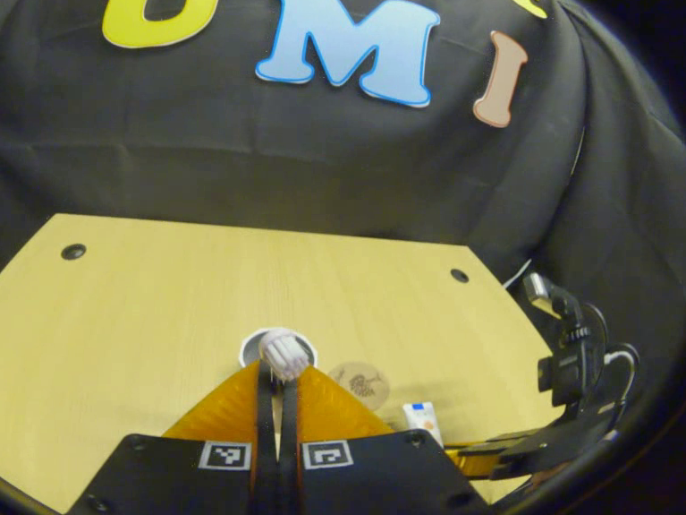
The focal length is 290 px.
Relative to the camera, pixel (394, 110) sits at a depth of 22.6in.
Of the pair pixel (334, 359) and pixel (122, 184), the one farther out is pixel (122, 184).
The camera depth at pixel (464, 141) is 26.1in.
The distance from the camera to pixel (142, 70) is 15.1in.
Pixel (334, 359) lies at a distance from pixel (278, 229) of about 16.6in.
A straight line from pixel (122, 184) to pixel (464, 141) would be 35.6in long.
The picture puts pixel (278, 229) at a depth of 28.0in.
